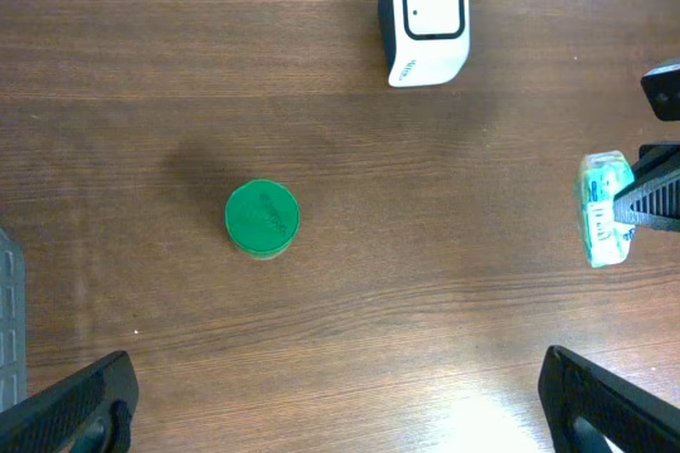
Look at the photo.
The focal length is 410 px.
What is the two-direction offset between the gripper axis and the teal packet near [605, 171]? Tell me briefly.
You'd move 19.6 centimeters to the right and 2.3 centimeters down.
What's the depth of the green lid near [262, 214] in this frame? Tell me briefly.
Roughly 36.3 centimeters.
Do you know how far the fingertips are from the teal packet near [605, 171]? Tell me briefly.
I'd put it at 29.4 centimeters.
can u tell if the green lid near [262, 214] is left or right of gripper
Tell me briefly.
Left, I think.
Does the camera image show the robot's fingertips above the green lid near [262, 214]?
No.
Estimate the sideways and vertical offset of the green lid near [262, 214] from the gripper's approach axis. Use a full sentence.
It's 6.9 centimeters to the left and 7.7 centimeters down in the gripper's frame.
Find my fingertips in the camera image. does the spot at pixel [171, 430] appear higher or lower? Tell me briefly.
The spot at pixel [171, 430] is lower in the camera image.
